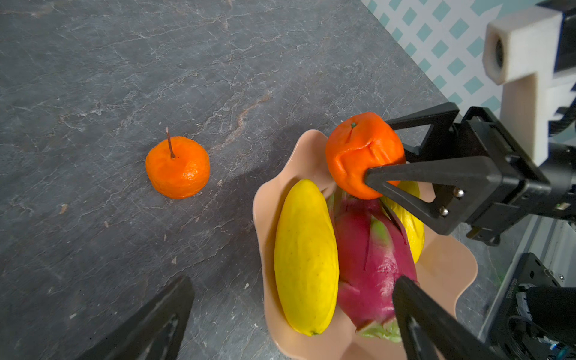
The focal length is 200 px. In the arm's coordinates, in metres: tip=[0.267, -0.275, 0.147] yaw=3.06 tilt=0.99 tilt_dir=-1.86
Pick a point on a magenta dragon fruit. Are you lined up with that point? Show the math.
Magenta dragon fruit: at (375, 255)
Spot straight below the gripper: (249, 290)
Offset right in the picture ≈ 0.091 m
Offset up in the picture ≈ 0.025 m
Picture right, in the arm's axes = (cos(yaw), sin(yaw)) = (cos(3.06), sin(3.06)) = (-0.997, 0.082)
Picture up, in the arm's axes = (-sin(yaw), cos(yaw)) = (-0.082, -0.997)
Move = offset right × picture right + offset up × picture up = 0.091 × (-0.997, 0.082) + 0.025 × (-0.082, -0.997) = (-0.093, -0.017) m
Target = tip + move = (0.267, -0.275) + (-0.093, -0.017) = (0.174, -0.292) m
Length of the move = √((-0.093)² + (-0.017)²) = 0.095 m
Lined up (within 0.02 m)? 0.095 ≥ 0.02, so no
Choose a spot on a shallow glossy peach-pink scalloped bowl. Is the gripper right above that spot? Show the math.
Shallow glossy peach-pink scalloped bowl: at (447, 266)
Spot straight below the gripper: (249, 290)
Offset right in the picture ≈ 0.218 m
Offset up in the picture ≈ 0.022 m
Picture right, in the arm's axes = (cos(yaw), sin(yaw)) = (cos(3.06), sin(3.06)) = (-0.997, 0.082)
Picture up, in the arm's axes = (-sin(yaw), cos(yaw)) = (-0.082, -0.997)
Move = offset right × picture right + offset up × picture up = 0.218 × (-0.997, 0.082) + 0.022 × (-0.082, -0.997) = (-0.219, -0.004) m
Target = tip + move = (0.267, -0.275) + (-0.219, -0.004) = (0.048, -0.279) m
Length of the move = √((-0.219)² + (-0.004)²) = 0.219 m
Lined up (within 0.02 m)? 0.219 ≥ 0.02, so no
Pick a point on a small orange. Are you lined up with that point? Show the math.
Small orange: at (364, 144)
Spot straight below the gripper: (249, 290)
Offset right in the picture ≈ 0.074 m
Offset up in the picture ≈ 0.105 m
Picture right, in the arm's axes = (cos(yaw), sin(yaw)) = (cos(3.06), sin(3.06)) = (-0.997, 0.082)
Picture up, in the arm's axes = (-sin(yaw), cos(yaw)) = (-0.082, -0.997)
Move = offset right × picture right + offset up × picture up = 0.074 × (-0.997, 0.082) + 0.105 × (-0.082, -0.997) = (-0.082, -0.099) m
Target = tip + move = (0.267, -0.275) + (-0.082, -0.099) = (0.185, -0.374) m
Length of the move = √((-0.082)² + (-0.099)²) = 0.129 m
Lined up (within 0.02 m)? 0.129 ≥ 0.02, so no
